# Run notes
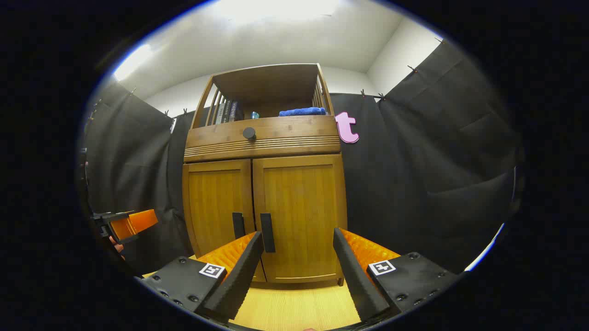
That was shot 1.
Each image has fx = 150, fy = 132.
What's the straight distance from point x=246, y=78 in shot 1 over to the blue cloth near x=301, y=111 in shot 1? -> 46.9 centimeters
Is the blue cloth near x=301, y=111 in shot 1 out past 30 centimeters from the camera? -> yes
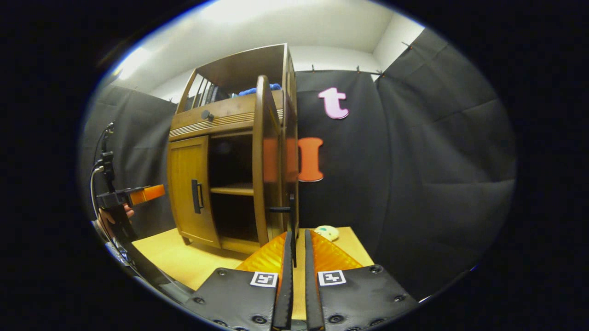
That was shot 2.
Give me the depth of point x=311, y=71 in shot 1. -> 63.7 centimeters
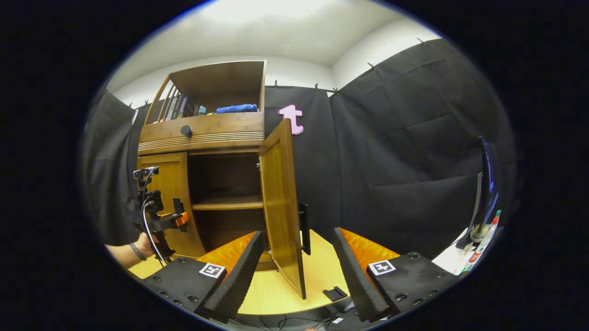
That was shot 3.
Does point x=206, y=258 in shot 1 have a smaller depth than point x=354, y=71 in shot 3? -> yes
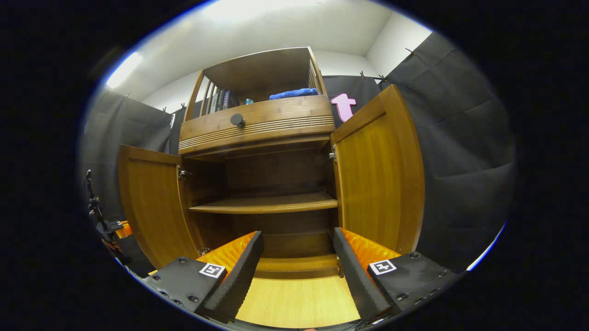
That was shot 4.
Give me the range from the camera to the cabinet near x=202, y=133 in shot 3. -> 46.4 centimeters
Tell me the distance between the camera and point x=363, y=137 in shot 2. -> 96.1 centimeters
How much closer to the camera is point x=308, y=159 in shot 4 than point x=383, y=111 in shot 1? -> 35.1 centimeters
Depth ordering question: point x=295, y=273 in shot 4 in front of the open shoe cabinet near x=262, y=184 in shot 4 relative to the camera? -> yes
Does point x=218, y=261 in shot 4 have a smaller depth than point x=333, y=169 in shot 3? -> yes
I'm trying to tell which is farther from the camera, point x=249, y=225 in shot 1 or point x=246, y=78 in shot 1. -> point x=246, y=78 in shot 1
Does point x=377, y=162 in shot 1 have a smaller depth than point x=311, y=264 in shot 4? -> no
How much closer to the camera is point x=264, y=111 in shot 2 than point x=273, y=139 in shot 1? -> 30.8 centimeters
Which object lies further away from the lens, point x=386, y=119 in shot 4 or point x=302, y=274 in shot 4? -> point x=302, y=274 in shot 4
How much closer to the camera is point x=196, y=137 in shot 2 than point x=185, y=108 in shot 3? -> 13.0 centimeters
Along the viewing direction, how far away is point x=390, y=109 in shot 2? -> 89.6 centimeters
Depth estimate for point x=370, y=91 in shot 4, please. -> 100.7 centimeters
